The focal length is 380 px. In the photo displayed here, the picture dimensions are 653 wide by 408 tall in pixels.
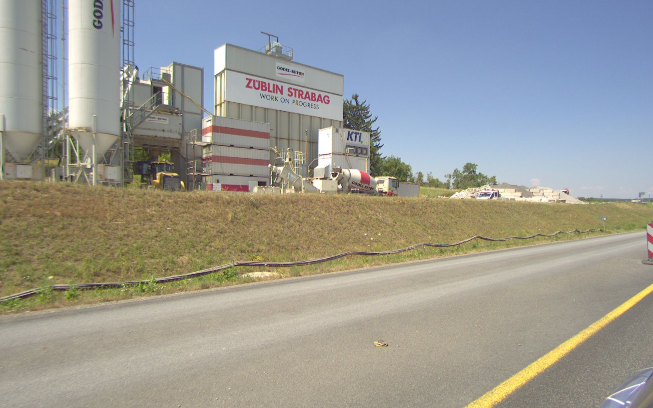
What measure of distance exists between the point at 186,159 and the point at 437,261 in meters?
30.5

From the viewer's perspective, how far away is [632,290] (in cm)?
745

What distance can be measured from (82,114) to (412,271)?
22433 millimetres

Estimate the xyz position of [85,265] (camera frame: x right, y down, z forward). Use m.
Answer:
(-5.79, 1.40, 8.94)

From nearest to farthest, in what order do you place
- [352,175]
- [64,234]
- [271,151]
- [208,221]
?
[64,234]
[208,221]
[352,175]
[271,151]

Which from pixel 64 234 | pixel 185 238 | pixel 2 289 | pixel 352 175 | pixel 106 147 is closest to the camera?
pixel 2 289

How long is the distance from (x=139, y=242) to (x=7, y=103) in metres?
19.9

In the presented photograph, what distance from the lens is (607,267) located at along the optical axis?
10551 millimetres

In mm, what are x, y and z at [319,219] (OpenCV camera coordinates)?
(-312, 648, 16030)

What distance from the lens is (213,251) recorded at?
37.5 ft

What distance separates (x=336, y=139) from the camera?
43060 mm

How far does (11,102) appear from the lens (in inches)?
892

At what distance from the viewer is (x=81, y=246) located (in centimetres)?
953

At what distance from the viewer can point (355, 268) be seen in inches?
405

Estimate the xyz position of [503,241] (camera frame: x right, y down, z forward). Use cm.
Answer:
(931, 193, 2055)

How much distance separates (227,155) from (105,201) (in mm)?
24264

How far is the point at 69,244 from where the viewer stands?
9.34 m

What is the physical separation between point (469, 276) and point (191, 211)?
8946 mm

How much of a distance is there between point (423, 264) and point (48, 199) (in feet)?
34.9

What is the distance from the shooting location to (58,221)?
9.92 m

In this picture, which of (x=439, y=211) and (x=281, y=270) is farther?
(x=439, y=211)

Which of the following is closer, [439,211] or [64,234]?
[64,234]

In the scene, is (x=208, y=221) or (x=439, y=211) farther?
(x=439, y=211)
